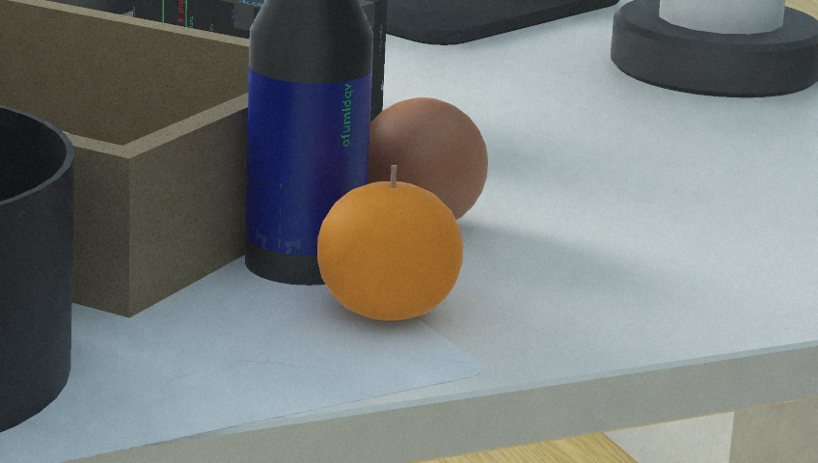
How much distance separates the camera from the ball at 430,150? Tell me briefly. Close to 0.985 m.
From the ball at 430,150, how far is the spot at pixel 447,108? Answer in a sentence. It comes to 0.029 m.
I'd like the distance from the camera to the spot at pixel 420,285. Tell me briefly. Around 0.881 m.
Range to the spot at pixel 447,108? Tell me briefly. Maybe 1.002 m.
